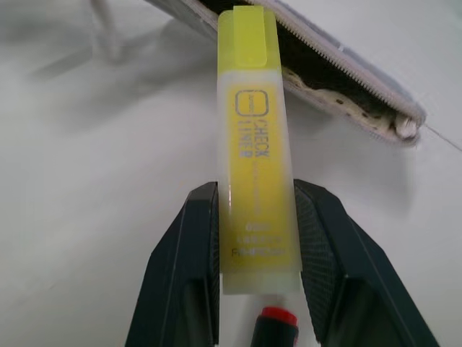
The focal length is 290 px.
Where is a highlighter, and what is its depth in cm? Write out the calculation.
Position in the image: (253, 151)
Edge pixels: (219, 151), (289, 149)
Apparent span = √((289 - 219)² + (151 - 149)²) = 70 px
Physical span ≈ 2.3 cm
Depth = focal length · physical span / apparent span = 290 · 2.3 / 70 = 9.5 cm
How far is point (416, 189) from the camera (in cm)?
18.2
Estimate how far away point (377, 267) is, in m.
0.06
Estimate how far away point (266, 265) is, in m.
0.08
